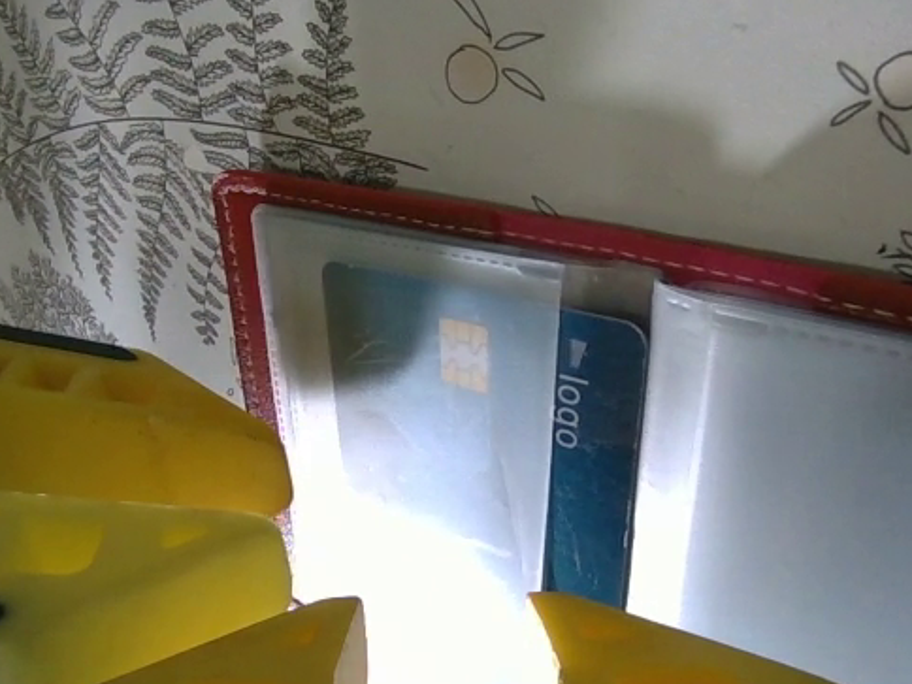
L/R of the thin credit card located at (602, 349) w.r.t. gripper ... right
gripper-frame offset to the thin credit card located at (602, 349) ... right by 0.020 m / up by 0.031 m / forward by 0.017 m
